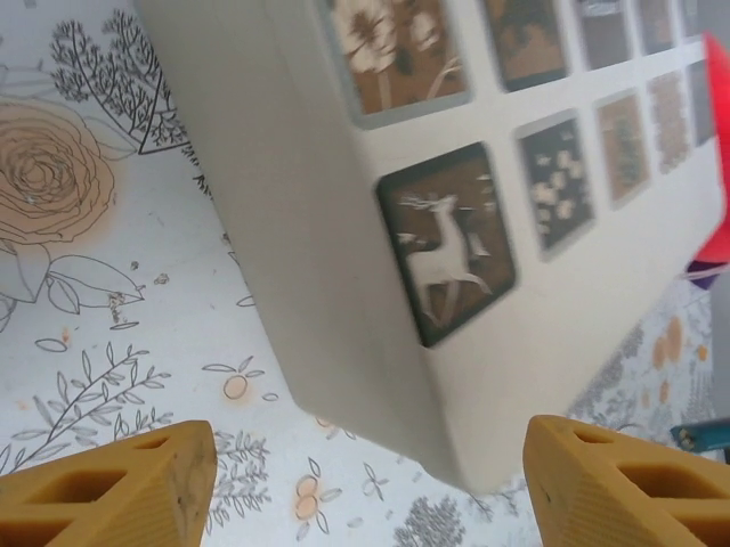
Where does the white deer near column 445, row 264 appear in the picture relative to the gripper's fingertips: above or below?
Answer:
above
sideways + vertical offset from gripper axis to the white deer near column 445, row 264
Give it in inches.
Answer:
right by 0.7 inches and up by 1.2 inches
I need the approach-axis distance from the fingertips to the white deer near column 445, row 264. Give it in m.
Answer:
about 0.023 meters
